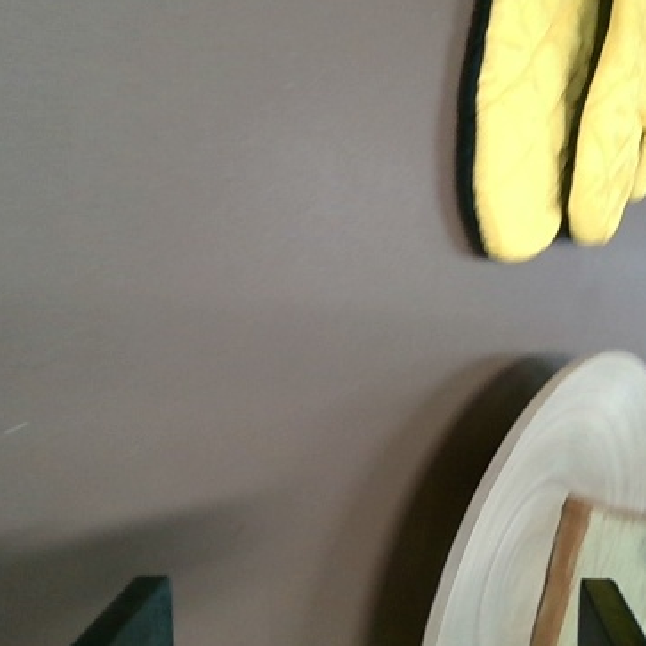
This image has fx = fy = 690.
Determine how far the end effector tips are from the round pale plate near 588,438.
The fingertips are 286 mm from the round pale plate near 588,438.
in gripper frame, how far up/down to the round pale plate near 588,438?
The up/down offset of the round pale plate near 588,438 from the tool axis, in the end effector's frame, is 28 mm down.
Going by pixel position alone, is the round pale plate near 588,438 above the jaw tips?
Yes.
